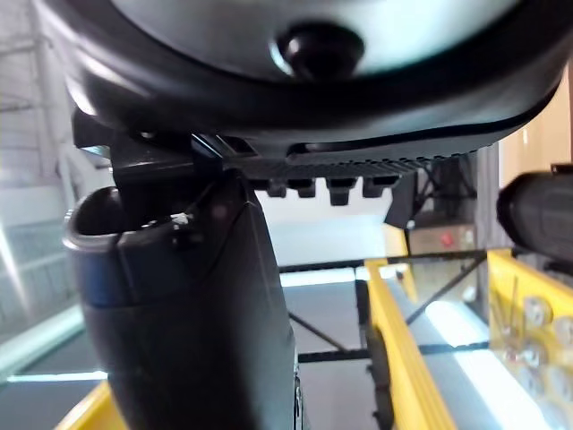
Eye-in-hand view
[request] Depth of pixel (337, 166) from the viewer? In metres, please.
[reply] 0.087 m
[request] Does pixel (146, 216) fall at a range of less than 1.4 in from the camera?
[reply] No
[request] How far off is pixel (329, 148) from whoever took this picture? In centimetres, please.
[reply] 7.1 cm
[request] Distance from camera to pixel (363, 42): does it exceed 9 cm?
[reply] No
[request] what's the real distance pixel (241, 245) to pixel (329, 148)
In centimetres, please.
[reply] 3.4 cm
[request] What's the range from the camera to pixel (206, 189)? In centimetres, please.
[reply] 6.3 cm
